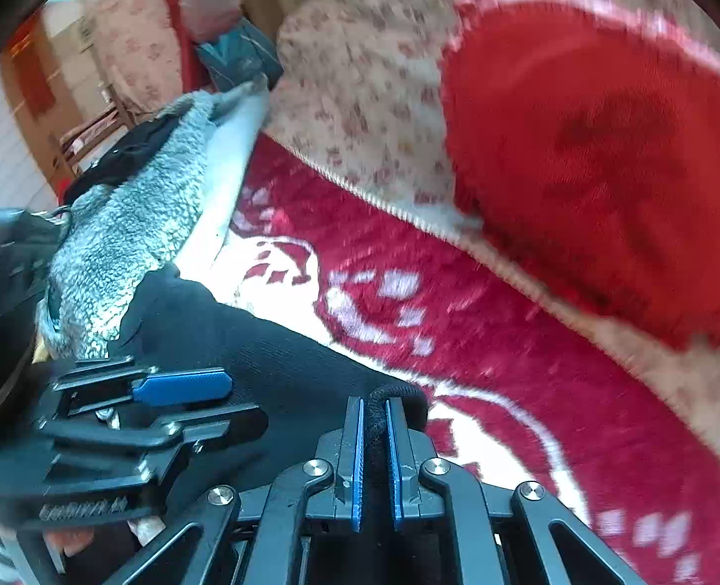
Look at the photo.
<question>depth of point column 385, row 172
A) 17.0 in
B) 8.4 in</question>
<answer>A</answer>
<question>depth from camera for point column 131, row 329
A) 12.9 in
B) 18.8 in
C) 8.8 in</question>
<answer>C</answer>
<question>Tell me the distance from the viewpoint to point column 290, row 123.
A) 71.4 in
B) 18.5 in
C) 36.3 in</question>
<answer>B</answer>
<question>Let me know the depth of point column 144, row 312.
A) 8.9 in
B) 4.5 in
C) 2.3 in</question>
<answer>A</answer>
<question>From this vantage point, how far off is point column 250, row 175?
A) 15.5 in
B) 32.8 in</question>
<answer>A</answer>
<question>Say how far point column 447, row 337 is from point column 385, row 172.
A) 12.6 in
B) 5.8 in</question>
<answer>A</answer>
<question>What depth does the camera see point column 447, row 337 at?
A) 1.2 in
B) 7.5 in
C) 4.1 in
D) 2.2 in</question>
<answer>B</answer>
